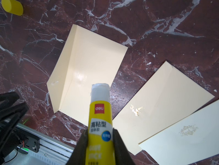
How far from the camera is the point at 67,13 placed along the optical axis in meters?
0.176

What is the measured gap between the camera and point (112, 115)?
0.096 meters

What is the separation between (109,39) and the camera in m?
0.183

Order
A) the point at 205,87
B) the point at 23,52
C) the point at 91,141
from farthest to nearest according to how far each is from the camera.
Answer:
the point at 23,52 → the point at 205,87 → the point at 91,141

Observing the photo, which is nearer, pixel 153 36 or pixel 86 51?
pixel 153 36

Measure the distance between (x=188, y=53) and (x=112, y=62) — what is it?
132 millimetres

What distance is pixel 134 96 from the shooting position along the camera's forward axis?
8.39 inches

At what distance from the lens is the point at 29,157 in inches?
14.15

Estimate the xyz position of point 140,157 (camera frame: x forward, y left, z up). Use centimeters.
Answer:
(27.1, -8.5, -19.4)

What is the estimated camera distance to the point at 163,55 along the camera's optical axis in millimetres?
181

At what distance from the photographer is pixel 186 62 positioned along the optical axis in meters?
0.181

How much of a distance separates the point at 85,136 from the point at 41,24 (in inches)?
9.34

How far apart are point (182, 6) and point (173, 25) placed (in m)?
0.026

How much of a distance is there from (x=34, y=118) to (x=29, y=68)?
0.162 metres

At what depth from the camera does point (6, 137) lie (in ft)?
0.373

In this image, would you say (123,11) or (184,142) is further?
(184,142)

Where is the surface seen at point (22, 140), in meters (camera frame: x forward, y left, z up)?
(0.314, 0.327, -0.200)
